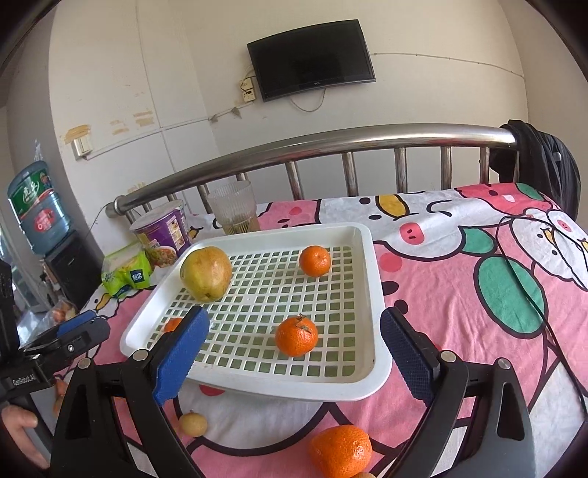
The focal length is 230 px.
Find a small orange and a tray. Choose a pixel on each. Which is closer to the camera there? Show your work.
Small orange: at (315, 257), depth ~ 26.8 cm
Tray: at (350, 362), depth ~ 17.7 cm
Compare the depths: 17.7 < 26.8
Answer: tray
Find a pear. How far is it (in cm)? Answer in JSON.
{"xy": [207, 271], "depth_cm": 26.1}
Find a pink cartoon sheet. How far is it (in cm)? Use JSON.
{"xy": [444, 271], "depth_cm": 24.6}
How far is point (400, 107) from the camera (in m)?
1.149
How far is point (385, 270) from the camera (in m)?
0.279
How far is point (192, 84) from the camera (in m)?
1.225
